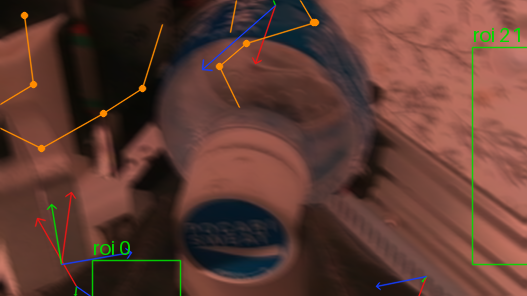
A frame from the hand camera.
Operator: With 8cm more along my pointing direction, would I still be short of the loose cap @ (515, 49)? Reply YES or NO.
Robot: YES
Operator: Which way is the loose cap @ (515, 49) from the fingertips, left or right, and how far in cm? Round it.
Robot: right by 17cm
